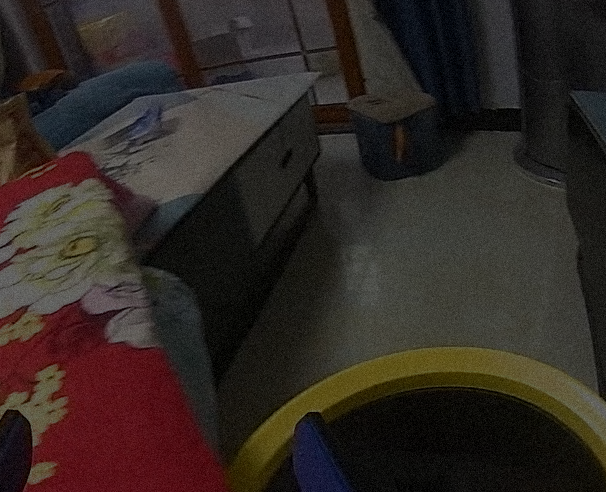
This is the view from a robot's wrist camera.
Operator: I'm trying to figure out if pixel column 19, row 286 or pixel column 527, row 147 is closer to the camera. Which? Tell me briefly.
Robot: Going with pixel column 19, row 286.
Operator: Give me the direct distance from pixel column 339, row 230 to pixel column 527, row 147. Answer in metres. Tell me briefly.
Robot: ~0.78 m
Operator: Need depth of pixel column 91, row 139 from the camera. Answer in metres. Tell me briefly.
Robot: 1.34 m, roughly.
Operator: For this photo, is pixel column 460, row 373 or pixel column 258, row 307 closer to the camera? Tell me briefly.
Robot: pixel column 460, row 373
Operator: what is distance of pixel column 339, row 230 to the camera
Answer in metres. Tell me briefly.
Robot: Depth: 1.54 m.
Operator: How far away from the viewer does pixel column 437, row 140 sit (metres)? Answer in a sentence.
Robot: It's roughly 1.73 m from the lens.
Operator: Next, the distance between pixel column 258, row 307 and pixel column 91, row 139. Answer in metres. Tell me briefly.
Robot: Around 0.70 m, point to point.
